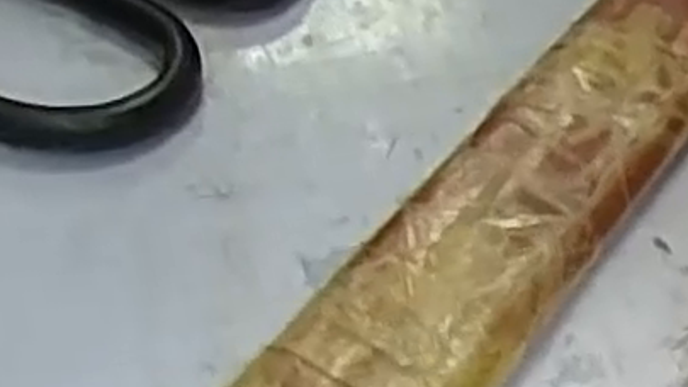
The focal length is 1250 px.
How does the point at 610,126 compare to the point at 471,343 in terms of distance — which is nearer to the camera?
the point at 471,343

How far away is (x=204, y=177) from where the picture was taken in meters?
0.281

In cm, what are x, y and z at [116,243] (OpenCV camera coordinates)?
(-4.8, 1.1, 27.2)

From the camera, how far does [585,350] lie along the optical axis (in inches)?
9.89

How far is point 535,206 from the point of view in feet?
0.825

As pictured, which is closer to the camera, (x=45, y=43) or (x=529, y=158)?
(x=529, y=158)

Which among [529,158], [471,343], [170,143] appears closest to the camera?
[471,343]

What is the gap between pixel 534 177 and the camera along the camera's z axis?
25.5 cm

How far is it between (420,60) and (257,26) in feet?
0.132

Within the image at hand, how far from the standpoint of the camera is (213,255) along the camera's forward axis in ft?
0.884

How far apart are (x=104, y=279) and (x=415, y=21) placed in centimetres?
10.0

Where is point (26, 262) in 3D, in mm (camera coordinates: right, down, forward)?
(-66, 14, 269)

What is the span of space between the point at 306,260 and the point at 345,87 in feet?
0.164

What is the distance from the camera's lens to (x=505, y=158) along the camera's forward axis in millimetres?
259

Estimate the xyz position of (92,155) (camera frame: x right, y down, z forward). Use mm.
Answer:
(-56, -8, 283)

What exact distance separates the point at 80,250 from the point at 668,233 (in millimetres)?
126

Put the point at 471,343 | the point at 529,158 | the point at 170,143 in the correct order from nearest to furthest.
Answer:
the point at 471,343
the point at 529,158
the point at 170,143

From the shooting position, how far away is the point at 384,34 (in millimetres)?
307

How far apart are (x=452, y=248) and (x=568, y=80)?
2.04 inches

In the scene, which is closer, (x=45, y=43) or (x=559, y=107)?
(x=559, y=107)

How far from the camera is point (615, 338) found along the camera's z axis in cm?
25.2

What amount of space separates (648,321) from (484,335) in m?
0.041

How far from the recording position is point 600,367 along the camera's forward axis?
0.249 m
